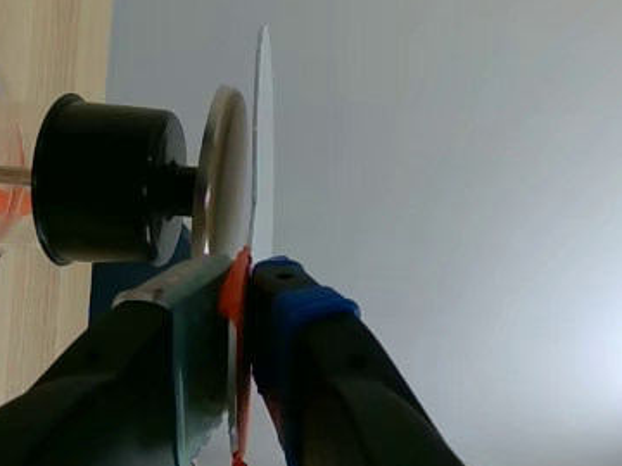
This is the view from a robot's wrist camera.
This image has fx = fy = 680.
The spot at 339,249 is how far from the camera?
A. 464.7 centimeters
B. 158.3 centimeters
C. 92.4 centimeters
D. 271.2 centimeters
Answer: B
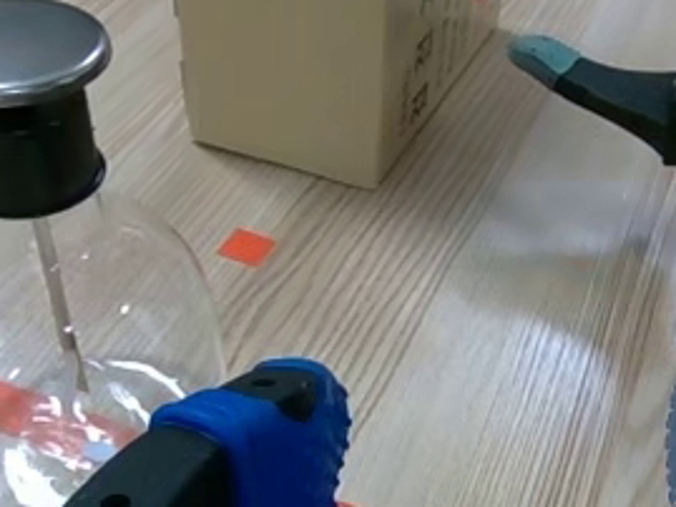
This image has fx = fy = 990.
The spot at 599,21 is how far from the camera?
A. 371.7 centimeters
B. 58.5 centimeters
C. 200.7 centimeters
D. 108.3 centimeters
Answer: B
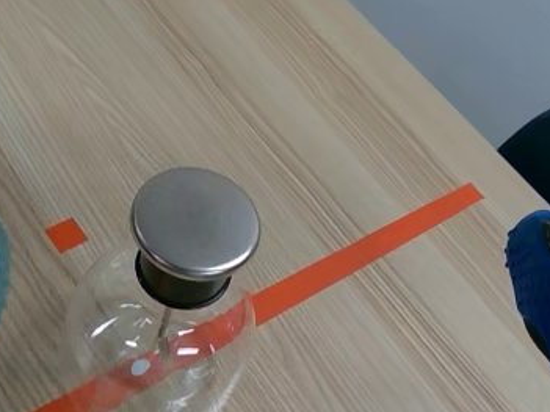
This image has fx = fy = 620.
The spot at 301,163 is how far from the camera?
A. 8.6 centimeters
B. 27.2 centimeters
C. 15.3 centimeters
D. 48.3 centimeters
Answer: D
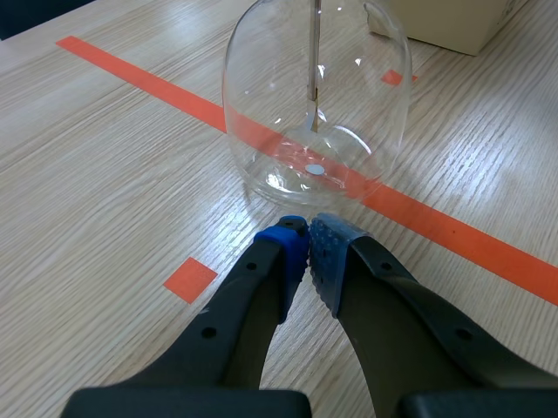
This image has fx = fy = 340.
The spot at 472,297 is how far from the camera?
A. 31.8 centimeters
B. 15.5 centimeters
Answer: B
